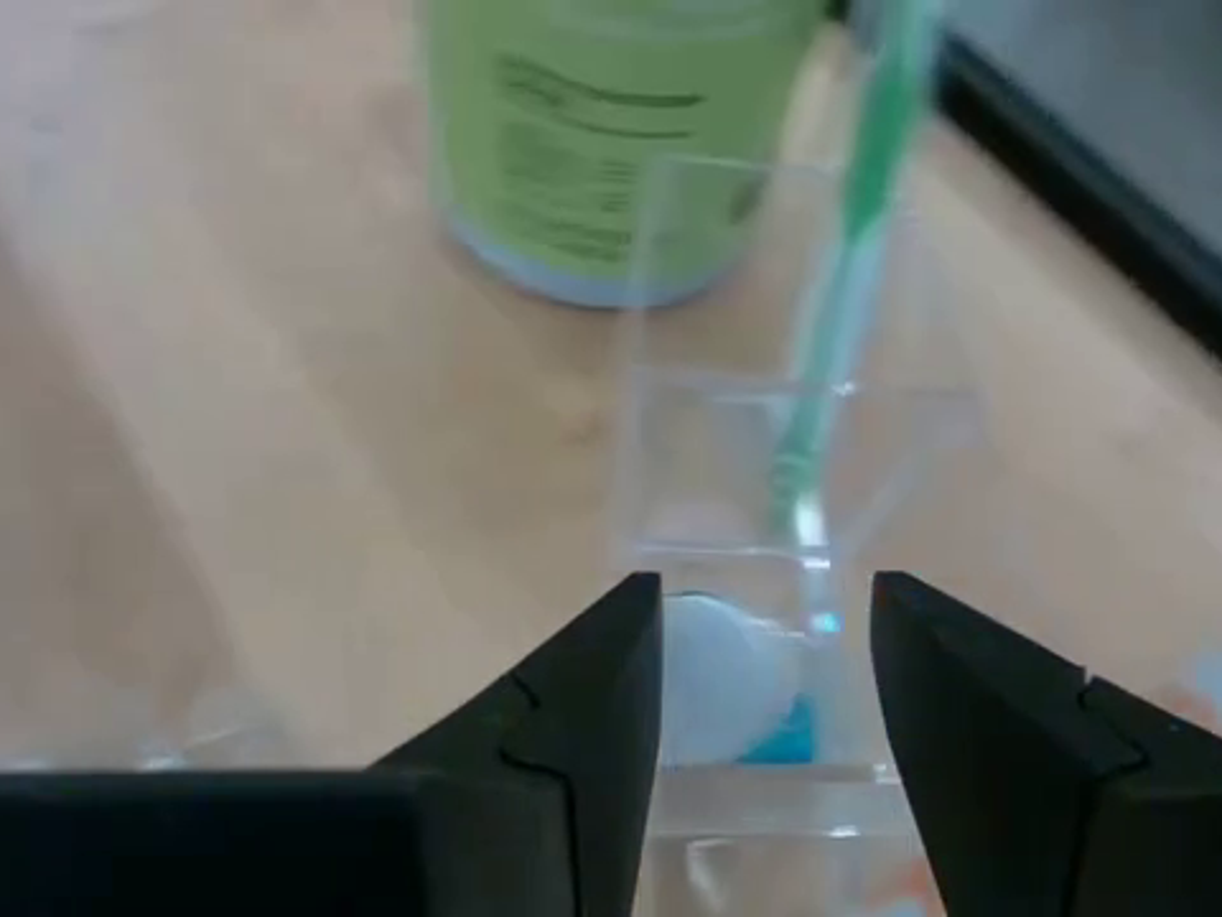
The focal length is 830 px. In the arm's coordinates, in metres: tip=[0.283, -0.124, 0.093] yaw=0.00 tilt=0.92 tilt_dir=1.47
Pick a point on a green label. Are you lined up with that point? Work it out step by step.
Green label: at (584, 87)
Going straight down, the gripper lands at: (677, 759)
Error right in the picture ≈ -0.033 m
Error up in the picture ≈ 0.122 m
Picture right, in the arm's axes = (cos(yaw), sin(yaw)) = (cos(0.00), sin(0.00)) = (1.000, 0.000)
Picture up, in the arm's axes = (-sin(yaw), cos(yaw)) = (0.000, 1.000)
Move = error right · picture right + error up · picture up = -0.033 · (1.000, 0.000) + 0.122 · (0.000, 1.000) = (-0.033, 0.122) m
New position = tip + move = (0.283, -0.124) + (-0.033, 0.122) = (0.250, -0.002) m
Length of the move = √((-0.033)² + 0.122²) = 0.126 m
Lined up (within 0.02 m)? 0.126 ≥ 0.02, so no
